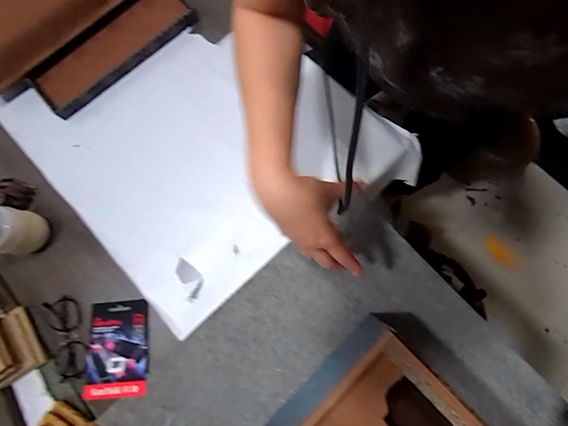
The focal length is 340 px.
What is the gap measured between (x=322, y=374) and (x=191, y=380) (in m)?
0.225

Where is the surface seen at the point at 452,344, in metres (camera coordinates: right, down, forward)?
(0.283, 0.219, 0.573)

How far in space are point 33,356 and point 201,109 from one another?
1.749 ft

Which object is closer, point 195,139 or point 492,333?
point 492,333

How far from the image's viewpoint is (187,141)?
71.7 centimetres

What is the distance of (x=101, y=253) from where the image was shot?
670 millimetres

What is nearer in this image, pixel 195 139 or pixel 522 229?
pixel 195 139

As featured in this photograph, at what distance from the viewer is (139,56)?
0.710 metres

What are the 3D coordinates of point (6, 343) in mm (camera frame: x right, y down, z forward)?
(-471, 219, 617)

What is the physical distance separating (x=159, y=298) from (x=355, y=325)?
0.345 m

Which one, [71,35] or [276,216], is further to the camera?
[71,35]

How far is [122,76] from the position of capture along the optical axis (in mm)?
708

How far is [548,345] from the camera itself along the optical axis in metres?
1.259

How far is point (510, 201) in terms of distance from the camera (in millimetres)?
1328

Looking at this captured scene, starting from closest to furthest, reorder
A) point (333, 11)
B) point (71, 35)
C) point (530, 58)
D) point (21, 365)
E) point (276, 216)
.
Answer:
point (530, 58), point (333, 11), point (276, 216), point (21, 365), point (71, 35)

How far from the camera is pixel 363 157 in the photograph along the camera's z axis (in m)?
0.638

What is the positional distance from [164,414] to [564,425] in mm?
629

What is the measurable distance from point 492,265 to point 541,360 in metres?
0.362

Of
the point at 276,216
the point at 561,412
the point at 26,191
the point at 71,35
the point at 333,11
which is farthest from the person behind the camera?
the point at 71,35

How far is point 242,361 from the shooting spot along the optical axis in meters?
0.592

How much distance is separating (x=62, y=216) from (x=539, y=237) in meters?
1.576

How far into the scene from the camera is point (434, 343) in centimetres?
57.6

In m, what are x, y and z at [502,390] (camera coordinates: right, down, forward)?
(0.352, 0.284, 0.551)
